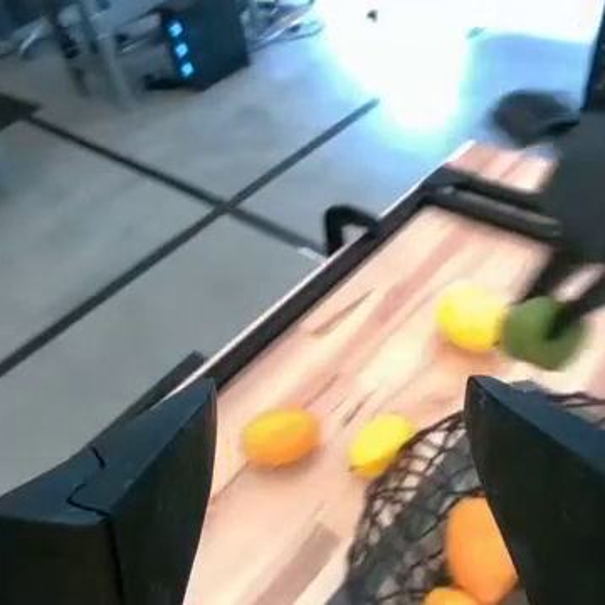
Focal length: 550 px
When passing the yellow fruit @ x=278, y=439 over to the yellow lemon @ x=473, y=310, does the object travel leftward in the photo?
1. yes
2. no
2. no
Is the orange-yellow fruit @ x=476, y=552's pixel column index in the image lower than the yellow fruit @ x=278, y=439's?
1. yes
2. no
2. no
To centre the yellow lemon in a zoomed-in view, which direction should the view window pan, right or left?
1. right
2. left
1. right
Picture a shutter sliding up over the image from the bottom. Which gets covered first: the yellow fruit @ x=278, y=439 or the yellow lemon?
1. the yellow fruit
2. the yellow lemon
1. the yellow fruit
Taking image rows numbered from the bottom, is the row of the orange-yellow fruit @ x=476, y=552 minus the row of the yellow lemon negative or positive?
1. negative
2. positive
1. negative
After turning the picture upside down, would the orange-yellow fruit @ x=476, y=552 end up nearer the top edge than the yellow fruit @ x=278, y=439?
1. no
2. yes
2. yes
